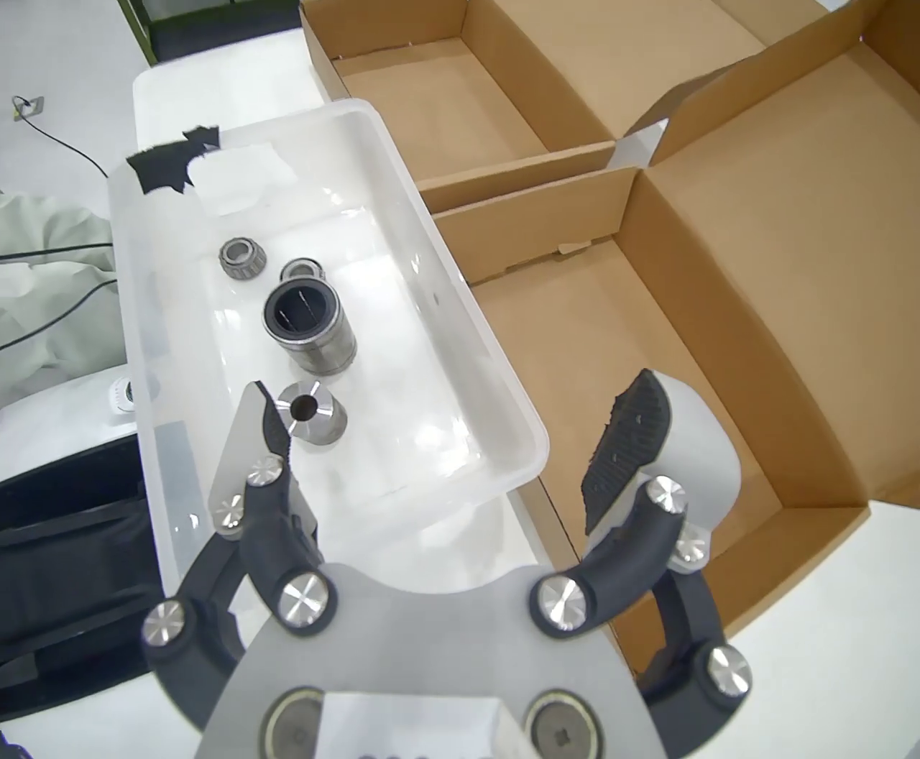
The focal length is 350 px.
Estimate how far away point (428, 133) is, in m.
0.374
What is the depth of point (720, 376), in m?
0.282
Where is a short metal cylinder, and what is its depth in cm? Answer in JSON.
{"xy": [305, 315], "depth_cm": 24.8}
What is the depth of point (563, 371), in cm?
29.5
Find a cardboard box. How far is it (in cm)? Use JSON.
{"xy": [755, 267], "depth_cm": 24.5}
